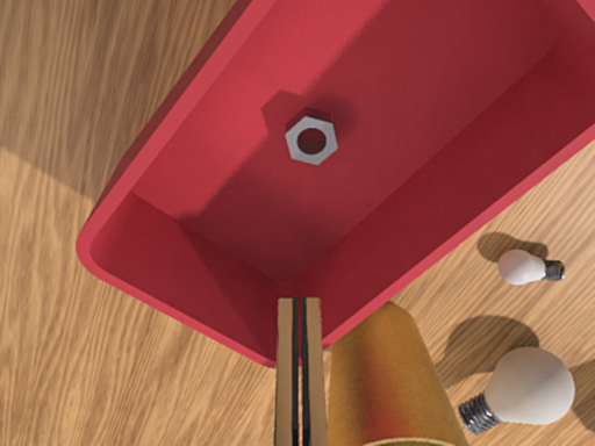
The cup at <388, 387> closer than 4 inches to the fingertips? (Y/N)
N.
The bulb at <529, 267>, left or right of the fingertips, and how much, in inches?
right: 5.7
With a tolerance of 0.79 inches, is the gripper pointed at the nut at <314, 149>? (Y/N)
N.
